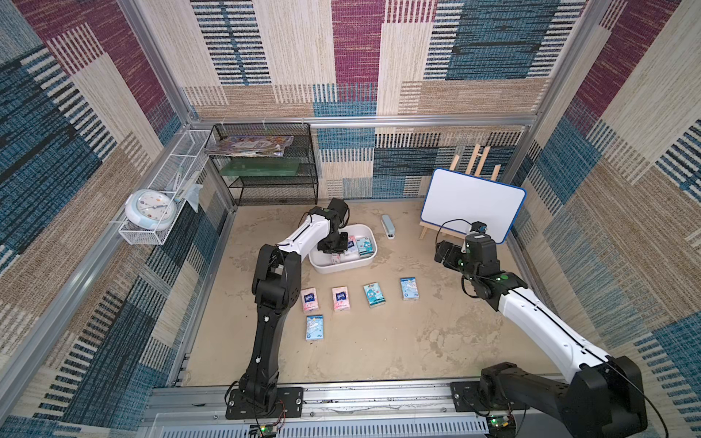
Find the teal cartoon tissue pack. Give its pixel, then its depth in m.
(374, 296), 0.916 m
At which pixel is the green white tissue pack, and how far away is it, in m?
(364, 245), 1.043 m
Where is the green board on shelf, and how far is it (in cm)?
(236, 166), 100.5 cm
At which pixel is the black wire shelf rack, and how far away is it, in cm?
(301, 189), 121.4 cm
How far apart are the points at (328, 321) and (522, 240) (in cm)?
81.4
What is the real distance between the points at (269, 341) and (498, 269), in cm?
54.7
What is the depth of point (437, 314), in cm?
90.3
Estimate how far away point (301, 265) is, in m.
0.60
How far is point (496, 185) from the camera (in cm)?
89.3
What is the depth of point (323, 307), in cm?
91.8
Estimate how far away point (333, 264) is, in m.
0.98
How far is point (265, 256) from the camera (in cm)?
59.7
